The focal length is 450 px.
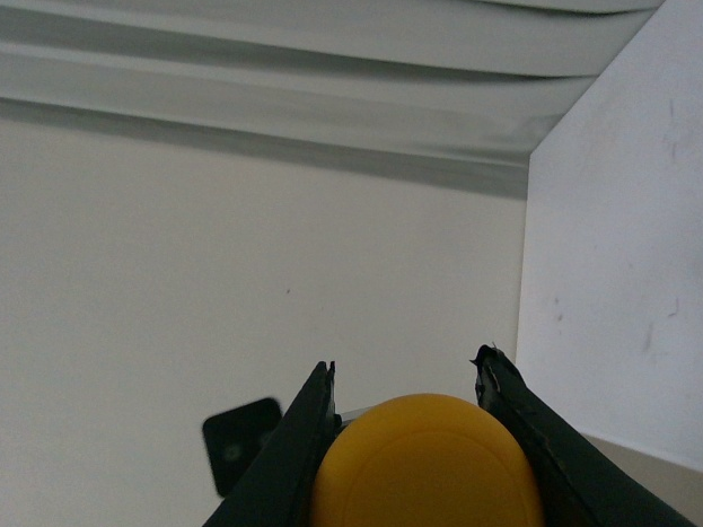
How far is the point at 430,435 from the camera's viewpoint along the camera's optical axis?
0.229ft

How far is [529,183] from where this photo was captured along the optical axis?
830 mm

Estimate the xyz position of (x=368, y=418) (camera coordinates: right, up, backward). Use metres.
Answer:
(0.003, -0.025, -0.074)

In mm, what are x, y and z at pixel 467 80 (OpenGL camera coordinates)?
(160, 253, -619)

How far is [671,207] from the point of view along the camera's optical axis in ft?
1.43

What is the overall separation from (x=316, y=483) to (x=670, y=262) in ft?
1.56

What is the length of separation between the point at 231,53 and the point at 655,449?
0.66 m

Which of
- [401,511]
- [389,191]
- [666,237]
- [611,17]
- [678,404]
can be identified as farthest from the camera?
[389,191]

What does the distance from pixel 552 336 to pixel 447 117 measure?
1.240 ft

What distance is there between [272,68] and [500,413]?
2.063 ft

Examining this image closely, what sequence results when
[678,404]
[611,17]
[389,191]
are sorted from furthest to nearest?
[389,191] > [611,17] > [678,404]

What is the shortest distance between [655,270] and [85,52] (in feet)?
2.48

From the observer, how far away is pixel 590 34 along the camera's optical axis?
0.53 metres

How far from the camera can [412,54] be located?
22.37 inches

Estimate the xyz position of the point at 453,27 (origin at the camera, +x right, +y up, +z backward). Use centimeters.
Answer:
(11.8, 27.5, -52.1)

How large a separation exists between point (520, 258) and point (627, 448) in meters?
0.42

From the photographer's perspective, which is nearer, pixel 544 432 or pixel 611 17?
pixel 544 432

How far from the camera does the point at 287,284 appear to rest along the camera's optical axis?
826 millimetres

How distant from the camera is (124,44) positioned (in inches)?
23.44

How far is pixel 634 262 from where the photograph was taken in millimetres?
484

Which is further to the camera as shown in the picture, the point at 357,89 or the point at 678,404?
the point at 357,89

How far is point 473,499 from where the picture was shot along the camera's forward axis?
67 millimetres

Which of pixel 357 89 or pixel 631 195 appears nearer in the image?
pixel 631 195
